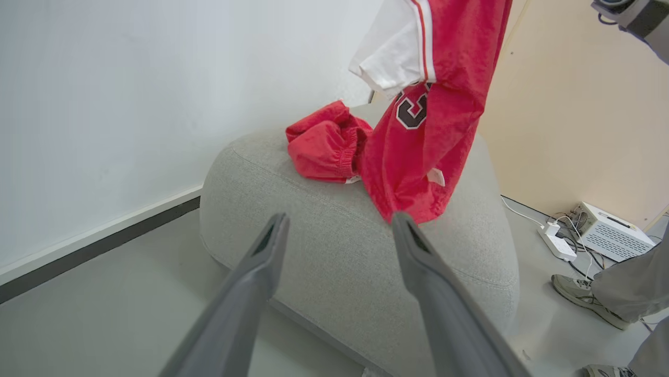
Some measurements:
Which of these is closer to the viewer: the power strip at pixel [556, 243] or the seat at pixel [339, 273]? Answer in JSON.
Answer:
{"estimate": "seat"}
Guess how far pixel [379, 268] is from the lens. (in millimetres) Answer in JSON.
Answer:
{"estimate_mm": 358}
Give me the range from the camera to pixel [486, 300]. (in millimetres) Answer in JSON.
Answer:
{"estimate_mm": 337}
